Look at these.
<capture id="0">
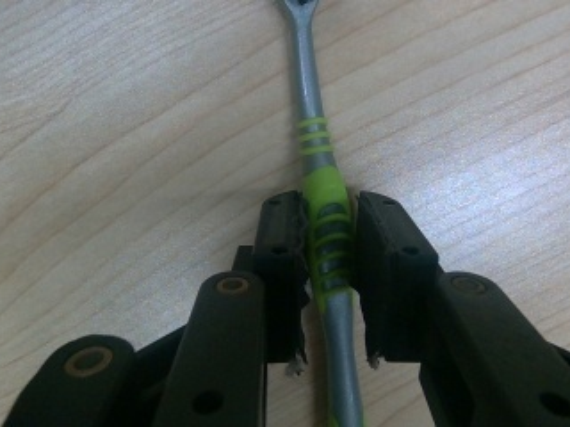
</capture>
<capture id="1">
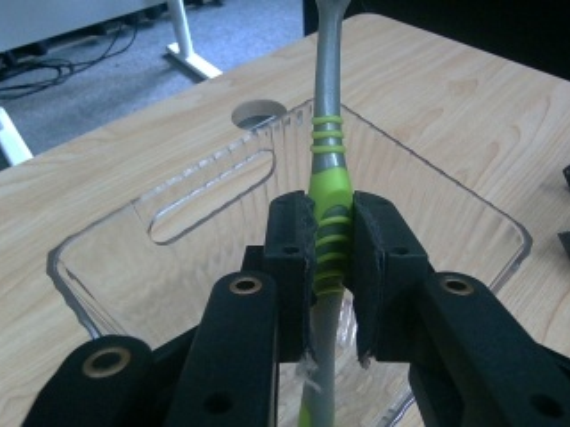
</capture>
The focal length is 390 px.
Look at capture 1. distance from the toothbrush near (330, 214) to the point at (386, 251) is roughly 3 centimeters
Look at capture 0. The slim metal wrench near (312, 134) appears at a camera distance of 10 centimeters.
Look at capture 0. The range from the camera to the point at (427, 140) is 11 centimeters.
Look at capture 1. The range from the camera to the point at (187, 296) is 15 centimeters.
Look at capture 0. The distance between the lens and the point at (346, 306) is 9 centimeters.
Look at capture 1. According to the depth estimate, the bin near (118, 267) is 12 centimeters from the camera.
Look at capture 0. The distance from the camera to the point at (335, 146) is 11 centimeters.
